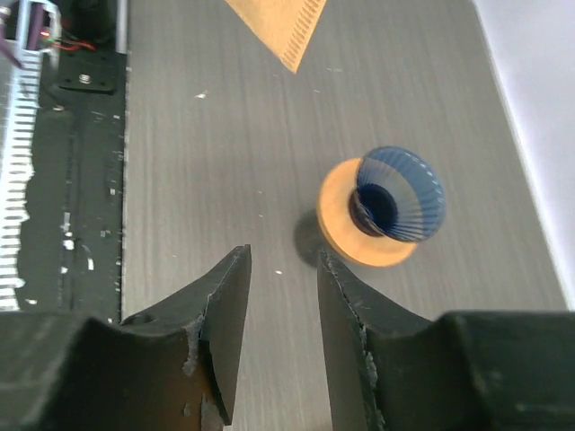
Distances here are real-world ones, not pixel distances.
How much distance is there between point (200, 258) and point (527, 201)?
1.955 ft

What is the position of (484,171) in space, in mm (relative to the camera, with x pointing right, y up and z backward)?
(356, 78, -635)

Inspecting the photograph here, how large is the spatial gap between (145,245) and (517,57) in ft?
2.60

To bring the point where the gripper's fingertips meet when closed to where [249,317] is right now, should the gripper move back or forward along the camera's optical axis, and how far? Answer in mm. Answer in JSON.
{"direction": "forward", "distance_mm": 289}

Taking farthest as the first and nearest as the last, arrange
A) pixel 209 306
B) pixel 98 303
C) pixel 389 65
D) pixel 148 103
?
1. pixel 389 65
2. pixel 148 103
3. pixel 98 303
4. pixel 209 306

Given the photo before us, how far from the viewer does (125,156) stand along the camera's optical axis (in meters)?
0.45

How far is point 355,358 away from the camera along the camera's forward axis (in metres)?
0.07

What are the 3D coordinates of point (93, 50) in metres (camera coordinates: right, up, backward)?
(-0.266, 0.224, -0.474)

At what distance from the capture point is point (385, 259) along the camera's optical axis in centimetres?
35.5

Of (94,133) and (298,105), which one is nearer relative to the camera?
(94,133)

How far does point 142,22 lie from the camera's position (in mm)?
517

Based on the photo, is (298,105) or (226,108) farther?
(298,105)

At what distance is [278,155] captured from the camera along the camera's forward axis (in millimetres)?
517

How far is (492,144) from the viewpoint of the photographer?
66.3cm

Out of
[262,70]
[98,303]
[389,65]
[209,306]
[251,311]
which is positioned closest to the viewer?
[209,306]

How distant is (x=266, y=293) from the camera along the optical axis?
0.45m

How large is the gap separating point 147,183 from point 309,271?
241mm

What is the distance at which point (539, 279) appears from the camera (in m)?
0.60

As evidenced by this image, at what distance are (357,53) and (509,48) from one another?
1.187 ft

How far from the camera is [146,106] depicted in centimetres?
48.1

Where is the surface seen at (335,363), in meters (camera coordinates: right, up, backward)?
(0.013, -0.041, -0.098)

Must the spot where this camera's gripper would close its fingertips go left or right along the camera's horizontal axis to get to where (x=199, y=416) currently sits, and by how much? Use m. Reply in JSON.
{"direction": "left", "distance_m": 0.017}

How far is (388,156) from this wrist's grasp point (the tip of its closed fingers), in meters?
0.23

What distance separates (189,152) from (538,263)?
612mm

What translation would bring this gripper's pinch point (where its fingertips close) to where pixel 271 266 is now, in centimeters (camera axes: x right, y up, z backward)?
(-2.0, -5.0, -31.6)

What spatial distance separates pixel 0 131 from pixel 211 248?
0.29 meters

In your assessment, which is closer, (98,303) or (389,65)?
(98,303)
